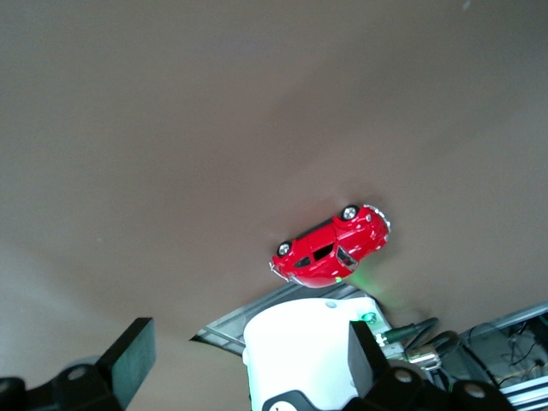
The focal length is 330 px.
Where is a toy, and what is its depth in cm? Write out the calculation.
Location: (324, 254)
Edge pixels: (282, 277), (386, 219)
Apparent size = √((386 − 282)² + (277 − 219)²) = 119 px
Physical size ≈ 10.6 cm
Distance = focal length × physical size / apparent size = 330 × 10.6 / 119 = 29.4 cm
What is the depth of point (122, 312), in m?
0.36
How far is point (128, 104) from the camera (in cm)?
21.1
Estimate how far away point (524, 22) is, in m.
0.20
